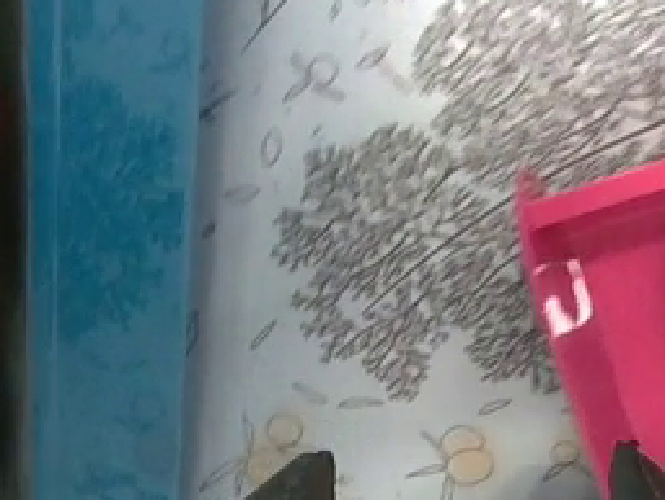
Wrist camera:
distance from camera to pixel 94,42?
20.8 cm
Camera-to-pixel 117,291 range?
22.7 cm
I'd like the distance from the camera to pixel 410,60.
21.3 cm
